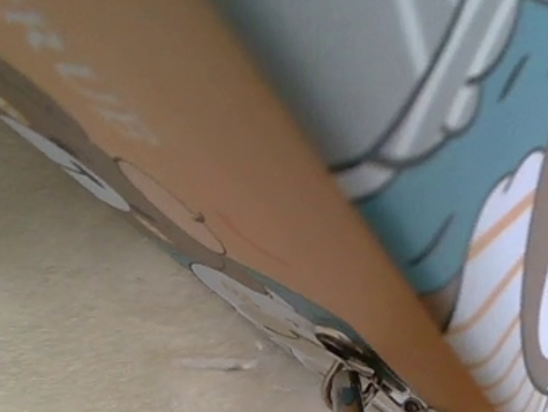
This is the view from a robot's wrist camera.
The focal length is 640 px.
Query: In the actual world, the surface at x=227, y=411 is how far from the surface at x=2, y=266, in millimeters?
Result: 73
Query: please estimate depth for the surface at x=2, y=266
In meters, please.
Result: 0.118
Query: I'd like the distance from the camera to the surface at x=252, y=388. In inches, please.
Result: 6.6
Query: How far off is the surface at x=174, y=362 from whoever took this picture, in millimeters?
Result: 149
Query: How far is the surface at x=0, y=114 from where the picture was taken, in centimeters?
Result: 10.6
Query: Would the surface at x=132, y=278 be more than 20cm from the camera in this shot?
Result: Nope.
